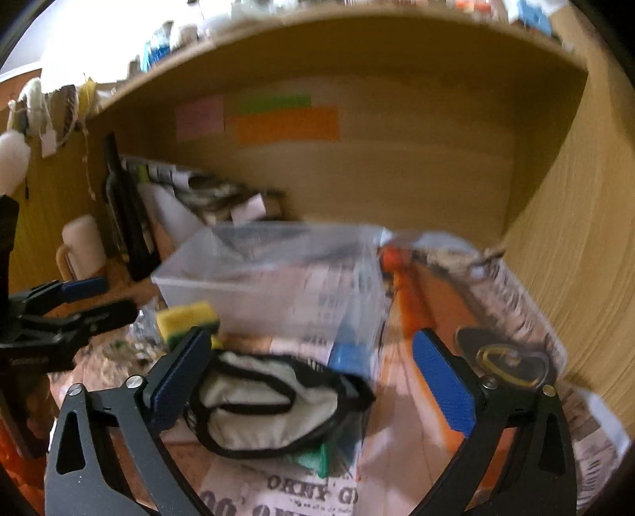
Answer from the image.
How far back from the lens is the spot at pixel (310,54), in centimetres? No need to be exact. Close to 24 centimetres.
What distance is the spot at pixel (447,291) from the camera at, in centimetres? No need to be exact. About 33 centimetres from the camera.
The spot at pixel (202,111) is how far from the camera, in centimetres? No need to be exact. That's 42 centimetres.
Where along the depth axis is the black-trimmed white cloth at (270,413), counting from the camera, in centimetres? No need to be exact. Roughly 15 centimetres.
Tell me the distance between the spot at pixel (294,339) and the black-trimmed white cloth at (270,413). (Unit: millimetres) That's roughly 116 millimetres.
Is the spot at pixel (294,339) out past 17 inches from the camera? nope
